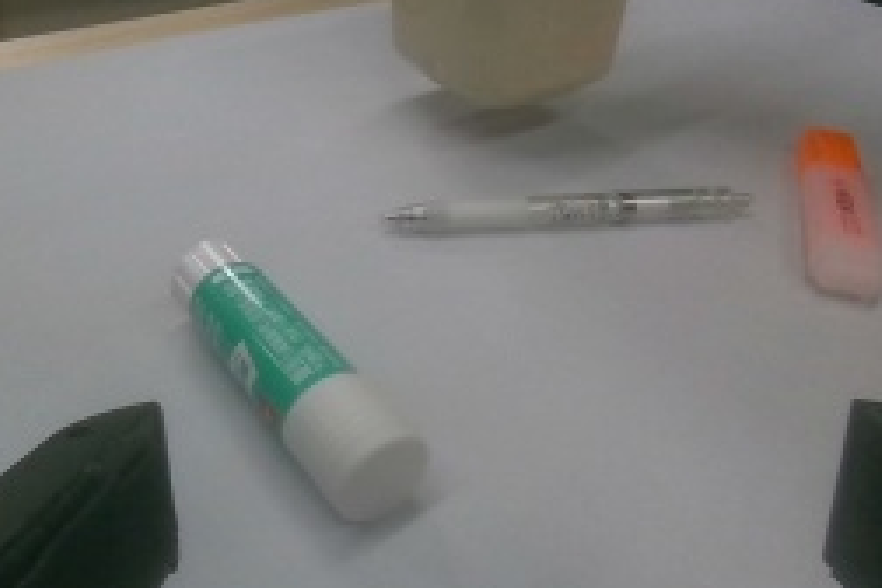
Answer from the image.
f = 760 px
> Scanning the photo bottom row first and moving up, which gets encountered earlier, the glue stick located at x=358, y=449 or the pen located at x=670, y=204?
The glue stick.
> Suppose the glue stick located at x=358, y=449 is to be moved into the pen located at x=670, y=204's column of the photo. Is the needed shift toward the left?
No.
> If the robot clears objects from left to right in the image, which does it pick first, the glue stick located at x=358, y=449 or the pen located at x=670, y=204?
The glue stick.
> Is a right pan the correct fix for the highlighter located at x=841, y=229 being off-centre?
Yes.
